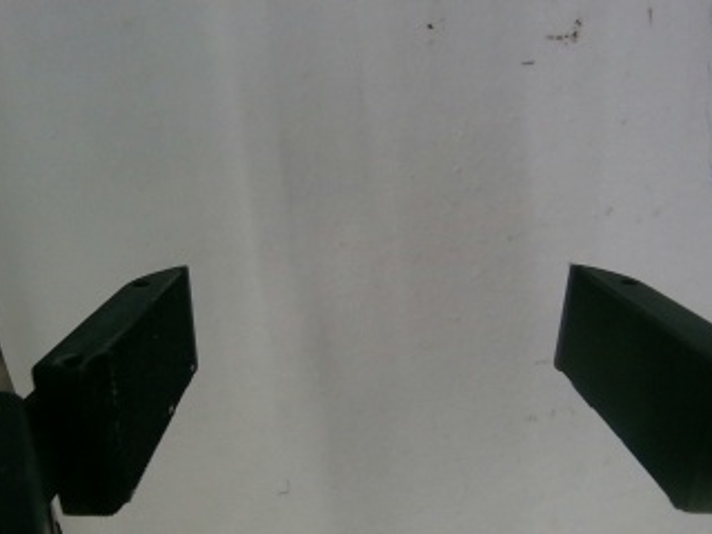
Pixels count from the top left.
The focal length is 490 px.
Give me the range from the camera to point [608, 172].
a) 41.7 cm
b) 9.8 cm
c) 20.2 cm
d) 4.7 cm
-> c
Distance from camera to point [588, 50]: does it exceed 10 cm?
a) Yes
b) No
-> a
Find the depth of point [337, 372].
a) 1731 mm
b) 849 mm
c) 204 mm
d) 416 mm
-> c
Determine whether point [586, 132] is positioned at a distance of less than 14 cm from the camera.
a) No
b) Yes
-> a
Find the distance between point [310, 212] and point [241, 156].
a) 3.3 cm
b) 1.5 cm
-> a
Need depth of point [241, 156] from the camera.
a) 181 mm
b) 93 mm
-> a
